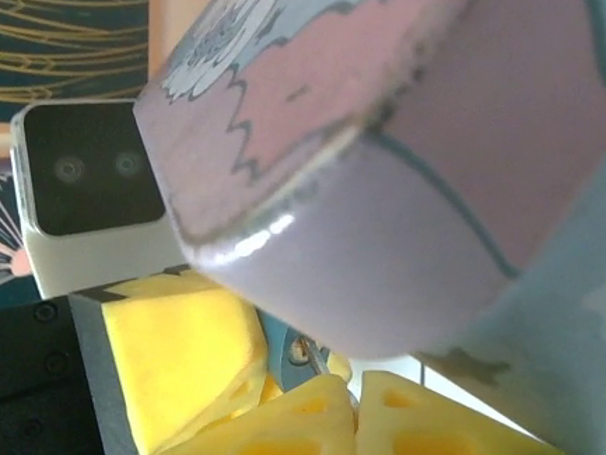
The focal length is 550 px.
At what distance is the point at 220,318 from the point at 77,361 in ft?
0.254

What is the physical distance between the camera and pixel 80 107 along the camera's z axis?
0.580ft

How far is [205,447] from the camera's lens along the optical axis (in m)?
0.070

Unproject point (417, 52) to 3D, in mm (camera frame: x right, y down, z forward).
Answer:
(8, -12, 37)

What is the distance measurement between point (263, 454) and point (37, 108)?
0.139 m

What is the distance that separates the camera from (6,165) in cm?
64.6

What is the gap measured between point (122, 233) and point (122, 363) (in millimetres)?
78

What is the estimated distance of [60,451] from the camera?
163mm

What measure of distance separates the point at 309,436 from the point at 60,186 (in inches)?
5.29

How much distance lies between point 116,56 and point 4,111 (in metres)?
0.137

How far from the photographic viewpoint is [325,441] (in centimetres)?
7.0

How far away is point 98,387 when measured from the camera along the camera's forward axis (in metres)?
0.137

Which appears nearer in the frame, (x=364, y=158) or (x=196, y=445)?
(x=364, y=158)

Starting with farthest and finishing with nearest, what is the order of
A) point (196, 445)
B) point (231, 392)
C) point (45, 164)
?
point (45, 164)
point (231, 392)
point (196, 445)

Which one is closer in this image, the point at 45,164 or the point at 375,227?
the point at 375,227

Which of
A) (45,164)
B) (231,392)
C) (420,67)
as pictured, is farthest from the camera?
(45,164)

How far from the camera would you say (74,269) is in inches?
7.21

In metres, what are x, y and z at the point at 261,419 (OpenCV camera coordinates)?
(-0.006, 0.026, 0.076)

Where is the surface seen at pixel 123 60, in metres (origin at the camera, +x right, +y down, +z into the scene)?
(-0.213, -0.199, 0.665)

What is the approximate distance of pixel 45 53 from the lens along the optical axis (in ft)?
2.104

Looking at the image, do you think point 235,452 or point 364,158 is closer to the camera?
point 364,158

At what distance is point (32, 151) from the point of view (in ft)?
0.559
